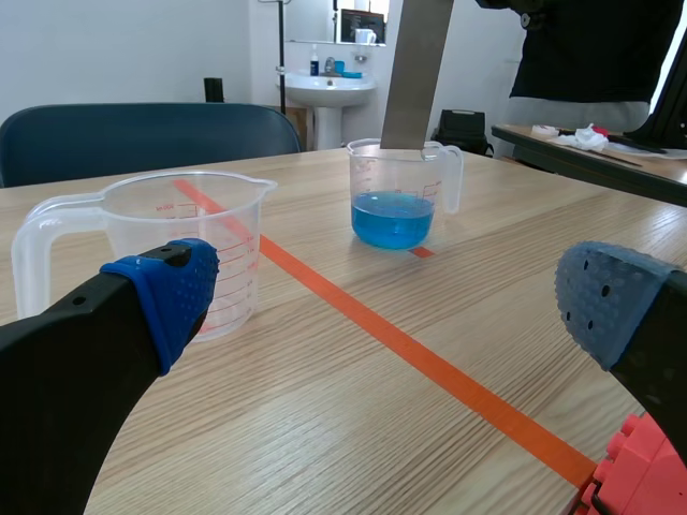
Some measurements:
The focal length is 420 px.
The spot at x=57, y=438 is 11 centimetres above the table.
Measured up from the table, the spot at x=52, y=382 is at 12 centimetres.
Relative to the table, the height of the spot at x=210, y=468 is 0 centimetres.
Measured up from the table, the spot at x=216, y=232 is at 8 centimetres.
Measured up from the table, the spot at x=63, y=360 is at 12 centimetres.
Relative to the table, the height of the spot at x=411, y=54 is 17 centimetres.
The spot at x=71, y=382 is 11 centimetres above the table.
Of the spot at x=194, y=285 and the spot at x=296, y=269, the spot at x=296, y=269 is lower.
